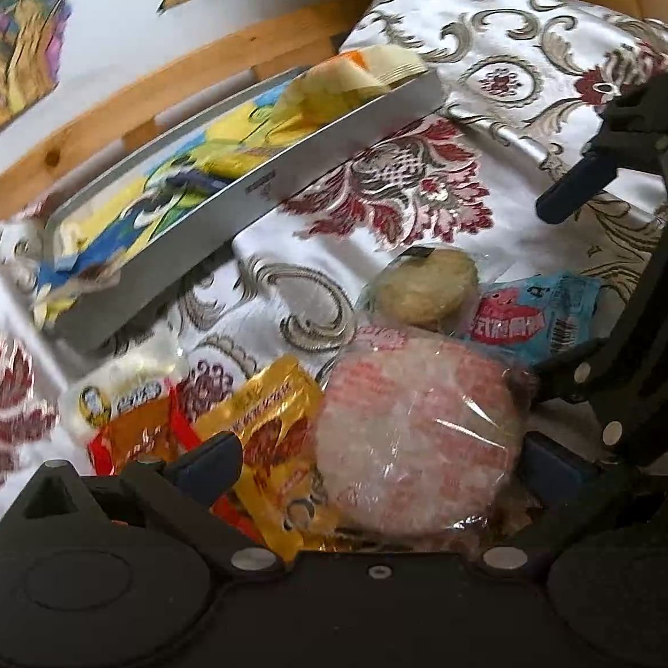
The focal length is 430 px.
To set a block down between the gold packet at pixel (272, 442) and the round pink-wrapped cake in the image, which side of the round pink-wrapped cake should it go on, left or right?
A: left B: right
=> A: left
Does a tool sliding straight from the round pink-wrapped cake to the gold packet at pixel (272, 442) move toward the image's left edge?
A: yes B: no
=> A: yes
